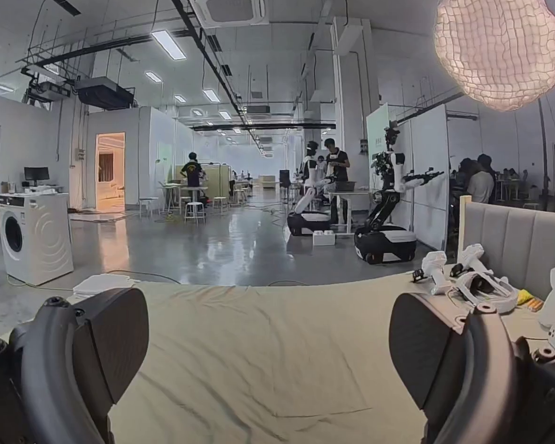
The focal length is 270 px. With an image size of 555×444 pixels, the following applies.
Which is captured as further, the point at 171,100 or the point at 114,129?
the point at 171,100

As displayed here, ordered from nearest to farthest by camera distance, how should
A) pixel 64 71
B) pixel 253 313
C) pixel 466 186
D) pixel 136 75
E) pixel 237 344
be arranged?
pixel 237 344 → pixel 253 313 → pixel 466 186 → pixel 64 71 → pixel 136 75

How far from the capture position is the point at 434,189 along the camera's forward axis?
296.2cm

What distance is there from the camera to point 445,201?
2.714 metres

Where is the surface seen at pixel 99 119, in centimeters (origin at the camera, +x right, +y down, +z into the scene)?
(-510.6, -272.3, 613.3)

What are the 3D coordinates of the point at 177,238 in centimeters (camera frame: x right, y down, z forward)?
(-166.4, 32.1, 431.0)

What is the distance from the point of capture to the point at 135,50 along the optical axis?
5.547m

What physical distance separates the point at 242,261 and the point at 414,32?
24.170 feet

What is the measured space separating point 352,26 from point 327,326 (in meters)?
4.613

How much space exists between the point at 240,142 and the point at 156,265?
16.988ft

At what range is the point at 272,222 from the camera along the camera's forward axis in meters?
5.568

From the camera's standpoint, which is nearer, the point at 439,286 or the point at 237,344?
the point at 237,344

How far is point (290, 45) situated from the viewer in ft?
21.389

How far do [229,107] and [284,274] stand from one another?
241.66 inches

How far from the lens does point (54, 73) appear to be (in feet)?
14.222

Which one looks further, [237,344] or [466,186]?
[466,186]

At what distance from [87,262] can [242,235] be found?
101.57 inches

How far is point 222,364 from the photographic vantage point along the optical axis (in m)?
0.700

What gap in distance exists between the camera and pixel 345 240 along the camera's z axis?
156.74 inches

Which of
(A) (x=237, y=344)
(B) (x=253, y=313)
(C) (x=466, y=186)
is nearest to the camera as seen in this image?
(A) (x=237, y=344)

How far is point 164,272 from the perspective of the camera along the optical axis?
9.179 ft

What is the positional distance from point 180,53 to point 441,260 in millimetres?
5166

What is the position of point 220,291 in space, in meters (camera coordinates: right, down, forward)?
(-0.258, 0.328, 1.205)
